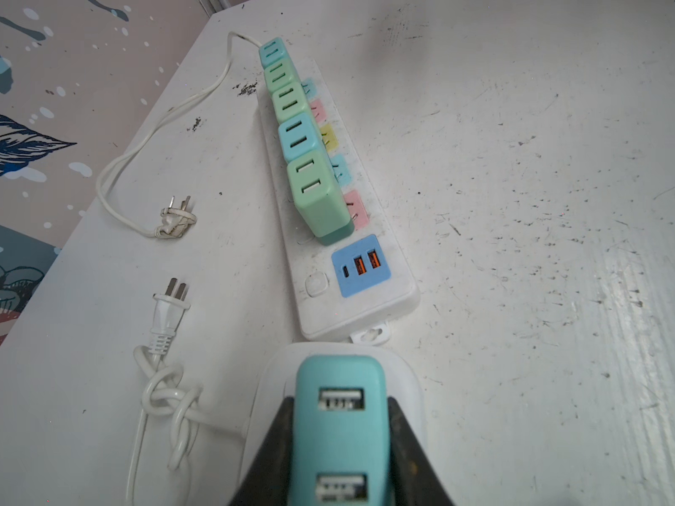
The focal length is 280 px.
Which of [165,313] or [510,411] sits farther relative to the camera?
[165,313]

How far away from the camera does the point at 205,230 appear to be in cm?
30.4

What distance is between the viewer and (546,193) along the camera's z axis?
0.196 meters

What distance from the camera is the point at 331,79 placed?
34.4cm

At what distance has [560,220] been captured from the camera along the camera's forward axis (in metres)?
0.185

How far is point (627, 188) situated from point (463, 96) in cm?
14.4

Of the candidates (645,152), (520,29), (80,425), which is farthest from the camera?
(520,29)

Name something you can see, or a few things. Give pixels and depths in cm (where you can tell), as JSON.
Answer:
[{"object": "long cord", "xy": [137, 151]}, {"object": "plug", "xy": [337, 437], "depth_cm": 7.2}, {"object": "knotted cord", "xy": [168, 394]}, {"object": "small white block", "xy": [409, 394], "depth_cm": 14.6}, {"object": "white strip", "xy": [357, 315], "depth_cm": 17.4}]

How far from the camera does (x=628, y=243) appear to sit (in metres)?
0.167

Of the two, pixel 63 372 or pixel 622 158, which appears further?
pixel 63 372

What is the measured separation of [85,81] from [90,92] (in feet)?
0.045

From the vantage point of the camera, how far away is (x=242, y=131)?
1.188 ft

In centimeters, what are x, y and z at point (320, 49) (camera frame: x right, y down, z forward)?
(-2.3, -26.0, 38.4)

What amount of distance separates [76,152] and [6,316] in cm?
22.8

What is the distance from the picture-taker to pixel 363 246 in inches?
7.64

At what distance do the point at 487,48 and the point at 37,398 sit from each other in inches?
21.46

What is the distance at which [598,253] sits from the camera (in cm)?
17.0

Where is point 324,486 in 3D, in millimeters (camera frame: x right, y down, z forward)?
(-3, 52, 69)
